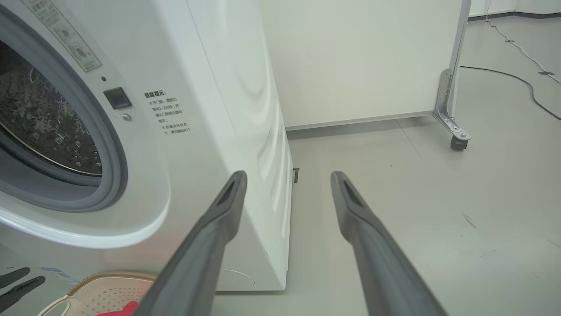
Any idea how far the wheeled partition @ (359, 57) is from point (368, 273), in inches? 28.9
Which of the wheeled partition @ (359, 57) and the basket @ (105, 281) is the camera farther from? wheeled partition
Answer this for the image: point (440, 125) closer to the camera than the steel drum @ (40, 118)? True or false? False.
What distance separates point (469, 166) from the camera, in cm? 60.4
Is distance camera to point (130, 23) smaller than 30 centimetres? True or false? True.
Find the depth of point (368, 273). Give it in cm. 6.3
